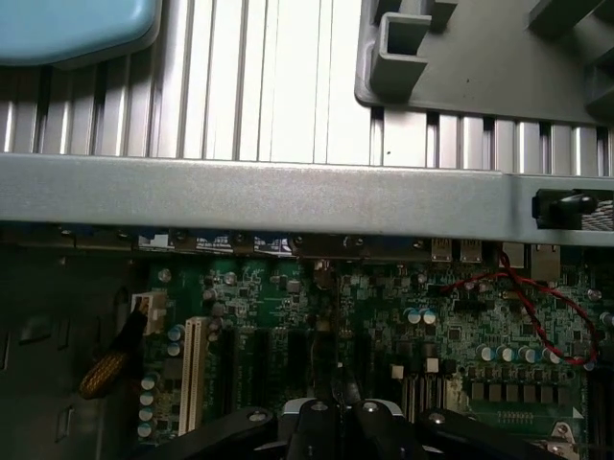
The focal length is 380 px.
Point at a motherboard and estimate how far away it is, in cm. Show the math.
Position in the image: (256, 331)
Edge pixels: (145, 345), (559, 358)
Span in pixels = √((559 − 145)² + (358 − 345)²) = 414 px
Actual span ≈ 25.4 cm
Depth = focal length × actual span / span in pixels = 380 × 25.4 / 414 = 23.3 cm
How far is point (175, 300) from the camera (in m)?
0.238
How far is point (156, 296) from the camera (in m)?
0.222
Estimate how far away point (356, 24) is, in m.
0.267
